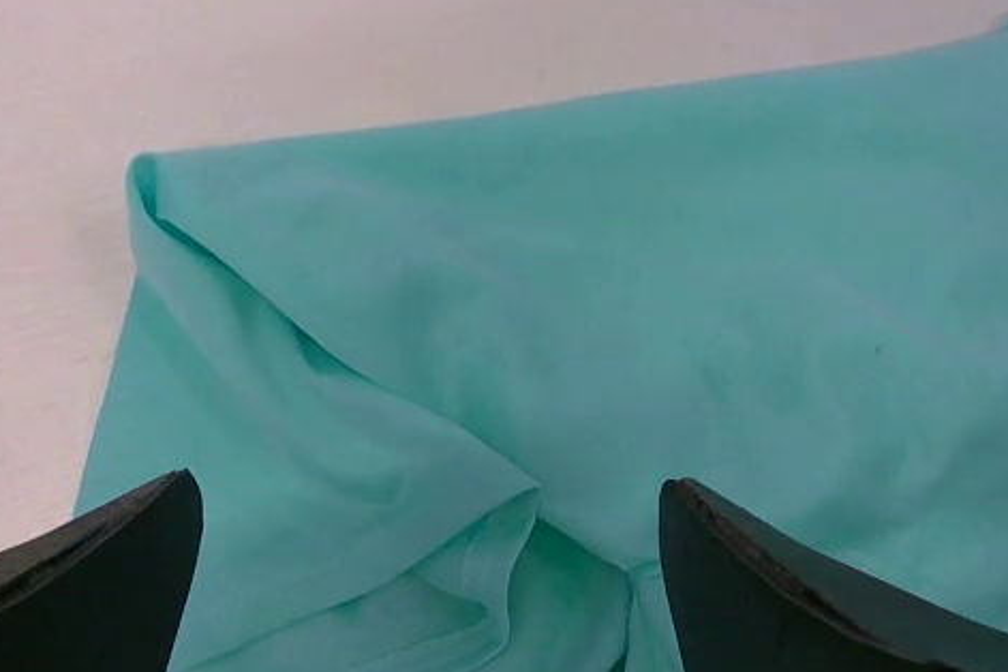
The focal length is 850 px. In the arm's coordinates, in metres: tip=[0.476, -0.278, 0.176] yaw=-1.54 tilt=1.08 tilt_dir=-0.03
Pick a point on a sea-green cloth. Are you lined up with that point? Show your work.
Sea-green cloth: at (842, 294)
Going straight down, the gripper lands at: (402, 522)
Offset right in the picture ≈ 0.170 m
Offset up in the picture ≈ 0.091 m
Picture right, in the arm's axes = (cos(yaw), sin(yaw)) = (cos(-1.54), sin(-1.54)) = (0.031, -1.000)
Picture up, in the arm's axes = (-sin(yaw), cos(yaw)) = (1.000, 0.031)
Move = offset right × picture right + offset up × picture up = 0.170 × (0.031, -1.000) + 0.091 × (1.000, 0.031) = (0.096, -0.167) m
Target = tip + move = (0.476, -0.278) + (0.096, -0.167) = (0.572, -0.445) m
Length of the move = √(0.096² + (-0.167)²) = 0.193 m
Lined up (within 0.02 m)? 0.193 ≥ 0.02, so no
